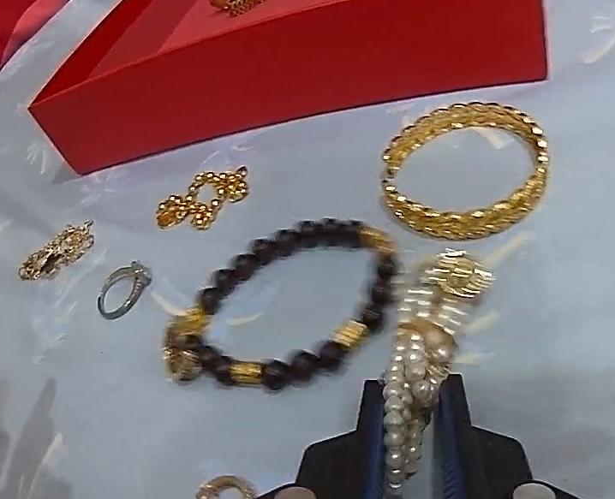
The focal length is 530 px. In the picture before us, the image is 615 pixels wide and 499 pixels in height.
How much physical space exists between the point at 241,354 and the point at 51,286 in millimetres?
115

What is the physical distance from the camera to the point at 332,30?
19.1 centimetres

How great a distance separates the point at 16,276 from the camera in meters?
0.236

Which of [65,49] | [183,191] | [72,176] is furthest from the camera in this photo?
[65,49]

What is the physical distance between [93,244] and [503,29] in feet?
0.627

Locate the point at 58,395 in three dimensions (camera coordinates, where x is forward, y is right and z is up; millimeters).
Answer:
(175, -94, -51)

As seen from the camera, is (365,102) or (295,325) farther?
(365,102)

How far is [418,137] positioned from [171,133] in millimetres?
119

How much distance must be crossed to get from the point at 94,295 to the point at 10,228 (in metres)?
0.112

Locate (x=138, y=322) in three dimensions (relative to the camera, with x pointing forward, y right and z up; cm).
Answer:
(18.2, -6.1, -2.5)

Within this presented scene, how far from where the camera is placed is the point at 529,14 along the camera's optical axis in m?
0.170

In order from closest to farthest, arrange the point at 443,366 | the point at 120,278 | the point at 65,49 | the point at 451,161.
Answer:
the point at 443,366, the point at 451,161, the point at 120,278, the point at 65,49

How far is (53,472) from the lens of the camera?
0.154 meters

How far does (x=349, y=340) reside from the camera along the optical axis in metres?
0.143

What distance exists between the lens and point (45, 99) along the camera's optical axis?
9.20 inches

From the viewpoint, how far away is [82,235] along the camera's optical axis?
23.1 centimetres

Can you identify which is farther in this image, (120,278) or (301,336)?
(120,278)

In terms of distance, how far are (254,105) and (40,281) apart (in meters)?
0.125

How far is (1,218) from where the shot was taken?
28.4 centimetres

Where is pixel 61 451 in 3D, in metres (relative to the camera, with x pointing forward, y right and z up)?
(0.159, -0.087, -0.066)

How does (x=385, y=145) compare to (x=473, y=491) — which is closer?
(x=473, y=491)

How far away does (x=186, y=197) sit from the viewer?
216 millimetres
